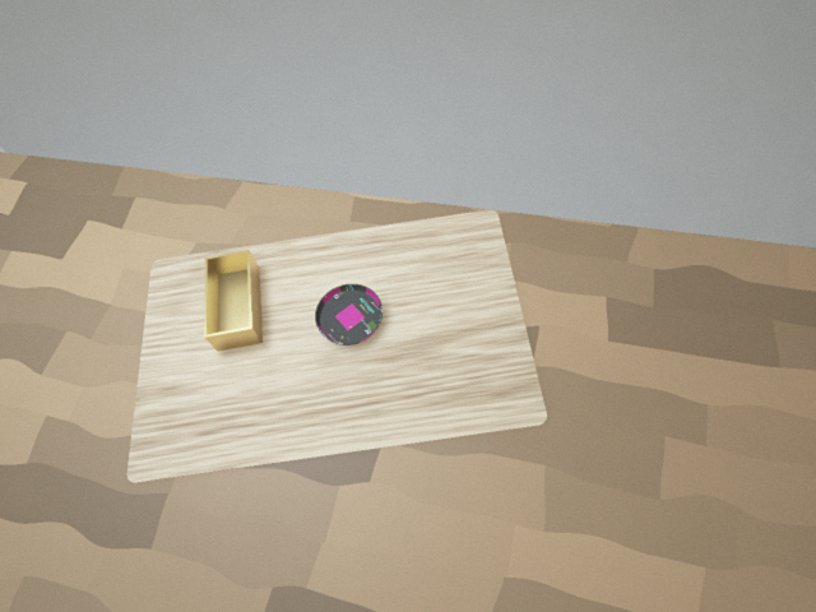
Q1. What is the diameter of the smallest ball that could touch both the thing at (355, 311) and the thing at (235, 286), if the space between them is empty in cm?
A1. Around 7.1 cm

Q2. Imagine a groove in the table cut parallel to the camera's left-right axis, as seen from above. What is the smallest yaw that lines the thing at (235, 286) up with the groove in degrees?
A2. Around 81°

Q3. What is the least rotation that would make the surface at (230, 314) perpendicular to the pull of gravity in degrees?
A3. Around 0°

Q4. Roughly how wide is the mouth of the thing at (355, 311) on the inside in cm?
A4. Around 8.3 cm

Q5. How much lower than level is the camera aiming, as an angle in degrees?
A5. Around 61°

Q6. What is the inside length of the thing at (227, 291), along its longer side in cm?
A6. Around 11.0 cm

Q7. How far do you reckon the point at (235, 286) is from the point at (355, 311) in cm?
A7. Around 17.0 cm

